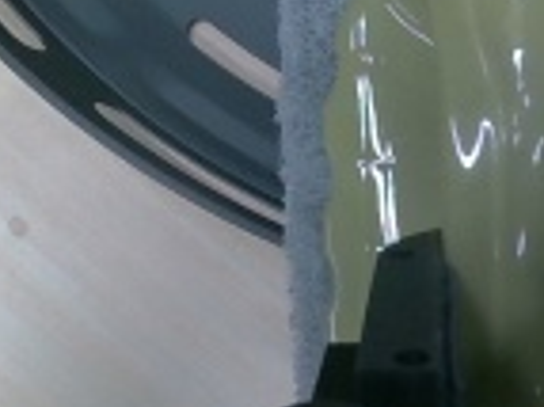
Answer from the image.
Pixel (542, 306) sits 92 mm from the camera.
Pixel (173, 9) sits 252 mm from the camera.
Pixel (374, 70) sits 117 mm from the camera.
Pixel (127, 233) sits 268 mm from the camera.
Pixel (199, 47) sits 252 mm from the camera.
Pixel (504, 268) sits 94 mm from the camera.
Pixel (135, 195) sits 266 mm from the camera.
